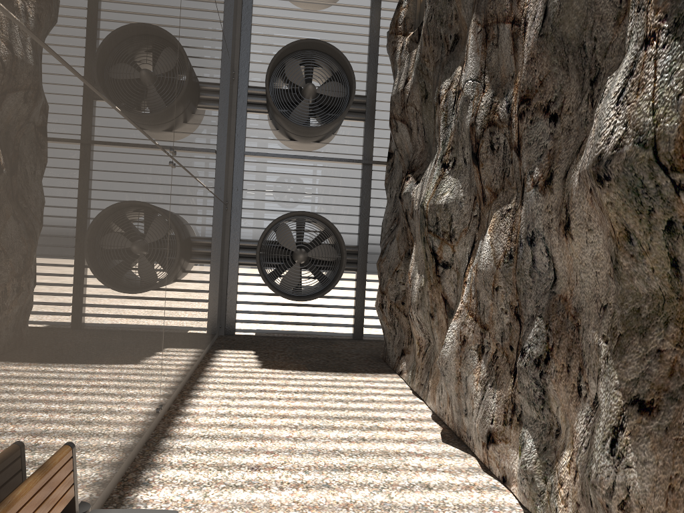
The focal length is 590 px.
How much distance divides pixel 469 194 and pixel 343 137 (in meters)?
6.51

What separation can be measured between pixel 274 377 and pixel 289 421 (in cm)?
206

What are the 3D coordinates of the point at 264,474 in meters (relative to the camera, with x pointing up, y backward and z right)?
(-1.67, -4.55, -0.59)

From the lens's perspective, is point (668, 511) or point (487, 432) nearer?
point (668, 511)

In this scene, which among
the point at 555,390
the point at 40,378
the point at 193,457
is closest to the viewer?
the point at 40,378

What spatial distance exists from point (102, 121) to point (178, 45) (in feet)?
8.28

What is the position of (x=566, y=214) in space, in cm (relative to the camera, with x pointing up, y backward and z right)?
(27, -378, 144)

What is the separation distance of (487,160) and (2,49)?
410 centimetres

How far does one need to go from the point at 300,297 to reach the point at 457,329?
5.43 m

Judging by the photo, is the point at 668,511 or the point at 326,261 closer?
the point at 668,511

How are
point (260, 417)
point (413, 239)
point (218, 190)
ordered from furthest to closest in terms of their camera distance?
point (218, 190) → point (413, 239) → point (260, 417)

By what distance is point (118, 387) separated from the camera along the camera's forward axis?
4.00 metres

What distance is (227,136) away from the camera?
1085cm

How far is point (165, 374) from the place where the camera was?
5.75 m

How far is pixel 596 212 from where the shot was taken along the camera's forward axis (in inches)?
134

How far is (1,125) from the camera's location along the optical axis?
2.13m

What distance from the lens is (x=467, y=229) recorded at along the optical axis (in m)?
5.91

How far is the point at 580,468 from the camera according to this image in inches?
134

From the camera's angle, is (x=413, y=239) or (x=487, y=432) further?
(x=413, y=239)

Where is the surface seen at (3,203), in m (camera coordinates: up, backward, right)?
(0.20, -2.19, -1.25)

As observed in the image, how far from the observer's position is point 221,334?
11.6 meters

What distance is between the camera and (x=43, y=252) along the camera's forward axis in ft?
8.49

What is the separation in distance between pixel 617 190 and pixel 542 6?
6.35 ft
